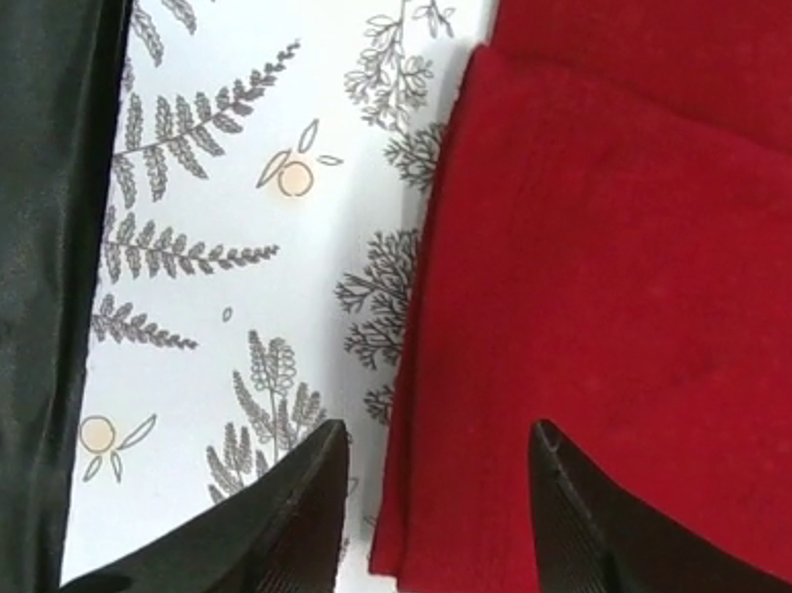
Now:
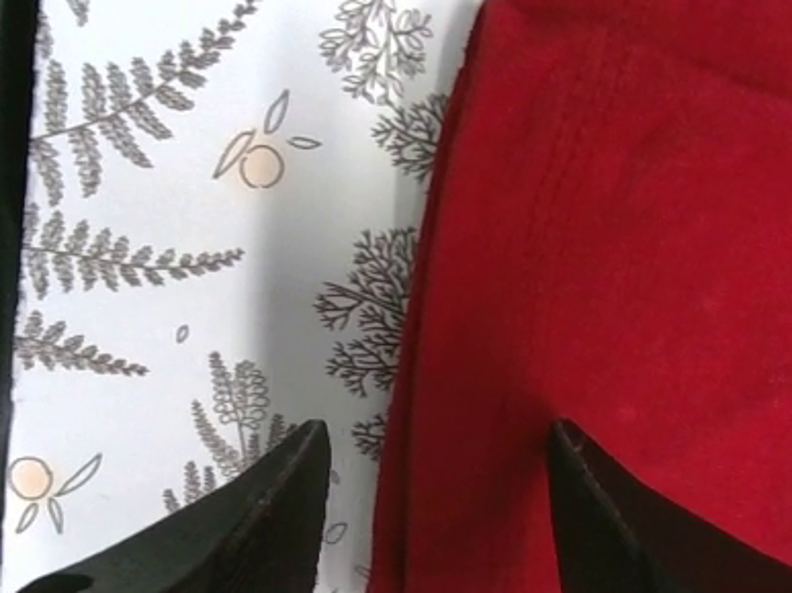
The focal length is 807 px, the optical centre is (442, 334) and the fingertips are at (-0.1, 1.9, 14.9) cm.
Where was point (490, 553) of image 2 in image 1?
[477, 500]
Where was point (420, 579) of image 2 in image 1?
[421, 523]
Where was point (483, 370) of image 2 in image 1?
[472, 345]
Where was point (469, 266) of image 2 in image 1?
[461, 259]
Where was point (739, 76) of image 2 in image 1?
[676, 108]
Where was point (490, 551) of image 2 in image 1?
[477, 499]
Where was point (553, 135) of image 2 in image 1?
[528, 154]
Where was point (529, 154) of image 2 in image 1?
[509, 169]
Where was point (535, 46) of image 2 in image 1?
[513, 83]
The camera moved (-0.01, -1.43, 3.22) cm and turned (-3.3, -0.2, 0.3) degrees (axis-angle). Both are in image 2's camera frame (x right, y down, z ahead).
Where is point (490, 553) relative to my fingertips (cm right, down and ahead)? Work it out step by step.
Same point in image 1: (477, 500)
Lens distortion: small
Without the rotation = (477, 500) rotated by (3.3, 0.2, -0.3) degrees = (480, 452)
Disparity in y = 452 - 553 = -101 px
Pixels from centre = 452 - 334 = 118 px
Depth = (focal length * move down - pixels from centre * move ahead) / disparity = (807 * (-1.43) - 118 * 3.22) / (-101) = (-1154.01 - 379.96) / (-101) = -1533.97 / (-101) = 15.2 cm
Right of the camera = (x - centre x) * depth / focal length = (490 - 442) * 15.2 / 807 = 0.9 cm
Down from the camera = (y - centre y) * depth / focal length = (553 - 334) * 15.2 / 807 = 4.1 cm
From the fingertips = (right, down, depth) - fingertips = (0.9, 4.1, 15.2) - (-0.1, 1.9, 14.9) = (1.0, 2.2, 0.3) cm
Between the fingers? maybe
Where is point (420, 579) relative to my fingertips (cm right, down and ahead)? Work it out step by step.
Same point in image 1: (421, 523)
Lens distortion: small
Without the rotation = (421, 523) rotated by (3.3, 0.2, -0.3) degrees = (425, 475)
Disparity in y = 475 - 579 = -104 px
Pixels from centre = 475 - 334 = 141 px
Depth = (focal length * move down - pixels from centre * move ahead) / disparity = (807 * (-1.43) - 141 * 3.22) / (-104) = (-1154.01 - 454.02) / (-104) = -1608.03 / (-104) = 15.5 cm
Right of the camera = (x - centre x) * depth / focal length = (420 - 442) * 15.5 / 807 = -0.4 cm
Down from the camera = (y - centre y) * depth / focal length = (579 - 334) * 15.5 / 807 = 4.7 cm
From the fingertips = (right, down, depth) - fingertips = (-0.4, 4.7, 15.5) - (-0.1, 1.9, 14.9) = (-0.3, 2.8, 0.6) cm
Between the fingers? no
